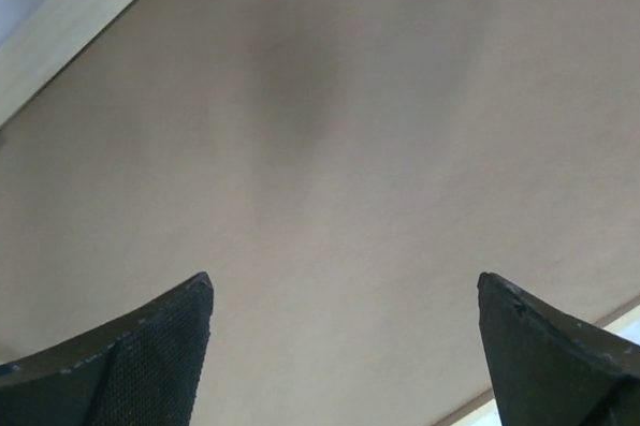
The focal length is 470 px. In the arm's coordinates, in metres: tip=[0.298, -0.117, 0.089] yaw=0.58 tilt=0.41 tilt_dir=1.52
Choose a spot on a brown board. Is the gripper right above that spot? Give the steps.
Brown board: pixel (343, 136)
Where the gripper would land: (305, 187)
Error right in the picture ≈ 0.017 m
Error up in the picture ≈ 0.022 m
Picture right, in the arm's axes = (cos(yaw), sin(yaw)) = (cos(0.58), sin(0.58)) = (0.836, 0.548)
Picture up, in the arm's axes = (-sin(yaw), cos(yaw)) = (-0.548, 0.836)
Move = error right · picture right + error up · picture up = 0.017 · (0.836, 0.548) + 0.022 · (-0.548, 0.836) = (0.002, 0.028) m
Goal = tip + move = (0.298, -0.117) + (0.002, 0.028) = (0.300, -0.089) m
Distance to move = √(0.002² + 0.028²) = 0.028 m
Lined up (within 0.02 m)? 0.028 ≥ 0.02, so no
